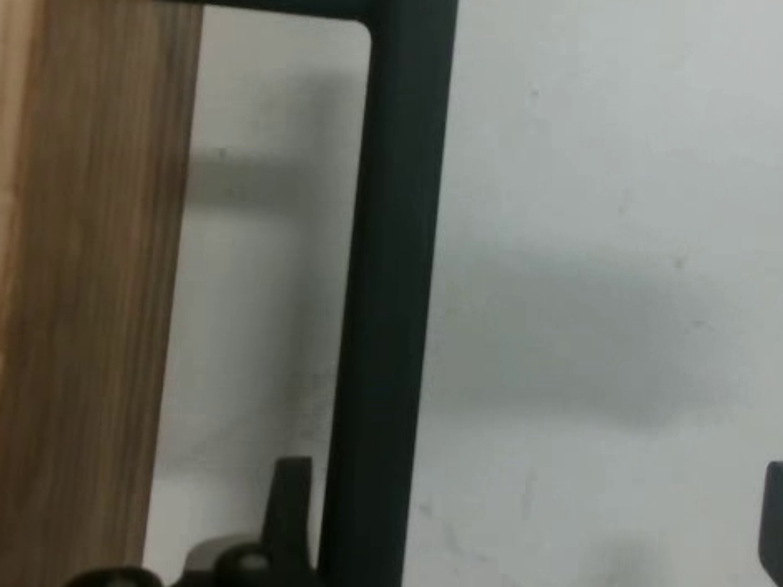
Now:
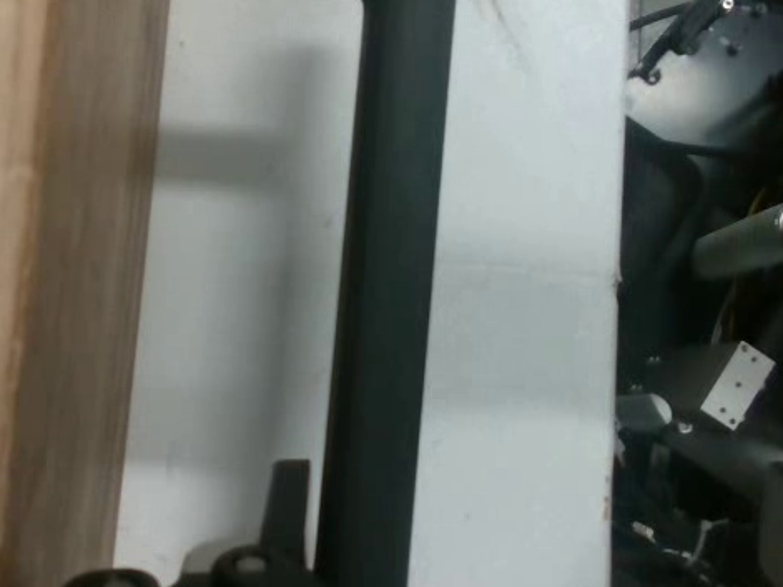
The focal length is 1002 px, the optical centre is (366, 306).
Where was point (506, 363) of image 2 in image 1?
out of view
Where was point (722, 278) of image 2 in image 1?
out of view
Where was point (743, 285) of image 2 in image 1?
out of view
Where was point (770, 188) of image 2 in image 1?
out of view
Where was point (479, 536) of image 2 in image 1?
out of view
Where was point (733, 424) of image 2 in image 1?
out of view
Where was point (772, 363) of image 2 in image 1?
out of view
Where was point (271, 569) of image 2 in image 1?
on the gripper
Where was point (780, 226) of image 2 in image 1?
out of view
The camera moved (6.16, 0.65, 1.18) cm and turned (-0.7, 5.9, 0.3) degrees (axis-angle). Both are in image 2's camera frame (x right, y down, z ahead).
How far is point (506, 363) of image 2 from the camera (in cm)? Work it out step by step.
In image 1: out of view, so can't triangulate
Estimated depth ≈ 25.1 cm
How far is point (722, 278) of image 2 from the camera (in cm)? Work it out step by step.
In image 1: out of view, so can't triangulate
Estimated depth ≈ 67.5 cm
